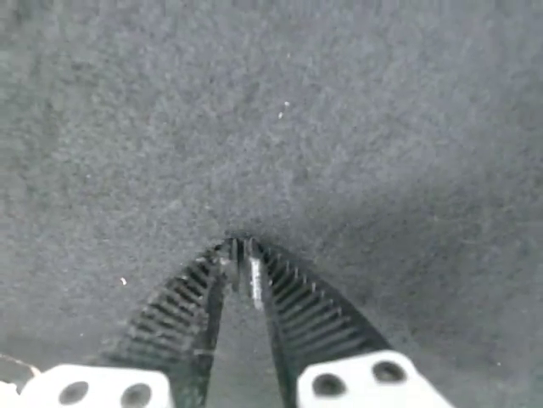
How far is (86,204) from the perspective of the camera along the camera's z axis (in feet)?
0.383

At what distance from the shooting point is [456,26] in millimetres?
87

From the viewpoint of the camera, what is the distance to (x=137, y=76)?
0.098 meters

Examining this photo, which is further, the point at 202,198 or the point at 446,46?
the point at 202,198

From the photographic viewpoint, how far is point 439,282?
121mm

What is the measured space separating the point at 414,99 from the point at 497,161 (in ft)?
0.095

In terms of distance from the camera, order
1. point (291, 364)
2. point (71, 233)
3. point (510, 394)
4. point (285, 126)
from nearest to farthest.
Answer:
point (291, 364)
point (285, 126)
point (71, 233)
point (510, 394)

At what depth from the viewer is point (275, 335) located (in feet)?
0.298

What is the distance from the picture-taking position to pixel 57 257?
5.01 inches

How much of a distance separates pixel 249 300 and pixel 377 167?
60 millimetres

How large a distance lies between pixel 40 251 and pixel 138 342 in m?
0.063

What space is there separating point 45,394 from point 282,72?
0.084 metres

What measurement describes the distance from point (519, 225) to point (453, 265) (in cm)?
2.1

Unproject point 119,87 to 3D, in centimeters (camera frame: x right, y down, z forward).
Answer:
(-3.8, -2.8, 9.9)

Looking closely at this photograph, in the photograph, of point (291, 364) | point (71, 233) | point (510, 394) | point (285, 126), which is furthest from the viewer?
point (510, 394)

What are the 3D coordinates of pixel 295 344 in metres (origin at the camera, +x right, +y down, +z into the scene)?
(0.006, 0.032, 0.084)

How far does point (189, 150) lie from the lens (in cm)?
10.6

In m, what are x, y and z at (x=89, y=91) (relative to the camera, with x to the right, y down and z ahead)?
(-0.046, -0.028, 0.100)

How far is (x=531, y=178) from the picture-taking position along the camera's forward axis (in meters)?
0.103

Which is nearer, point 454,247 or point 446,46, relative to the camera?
point 446,46

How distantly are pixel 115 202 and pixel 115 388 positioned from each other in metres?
0.058

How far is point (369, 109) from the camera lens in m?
0.097

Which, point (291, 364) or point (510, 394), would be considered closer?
point (291, 364)
